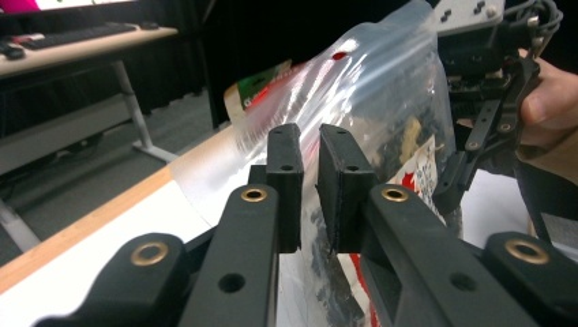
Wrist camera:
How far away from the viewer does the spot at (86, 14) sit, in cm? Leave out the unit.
175.9
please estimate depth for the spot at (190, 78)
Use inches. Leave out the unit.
104.5
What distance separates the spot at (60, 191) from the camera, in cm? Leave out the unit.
162.8
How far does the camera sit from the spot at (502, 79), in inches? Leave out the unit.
8.5
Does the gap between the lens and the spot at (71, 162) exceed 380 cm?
no
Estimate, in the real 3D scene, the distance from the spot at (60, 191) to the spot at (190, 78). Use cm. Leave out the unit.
143.1
